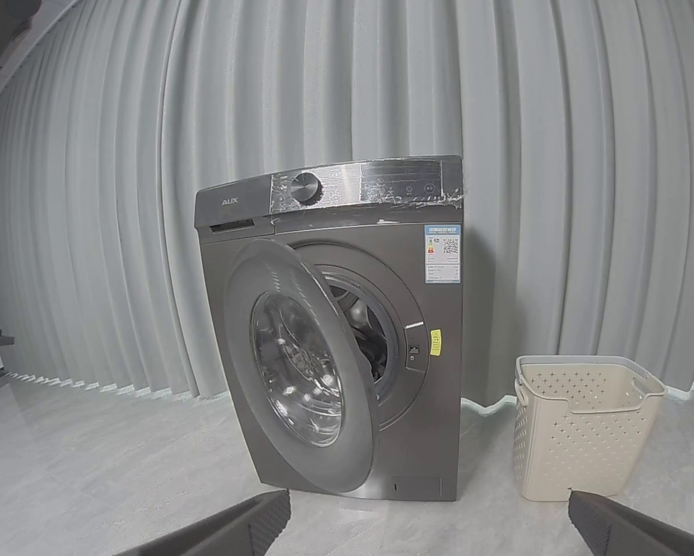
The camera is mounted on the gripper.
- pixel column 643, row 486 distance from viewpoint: 448 mm
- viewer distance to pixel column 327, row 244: 621 mm
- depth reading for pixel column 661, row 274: 811 mm
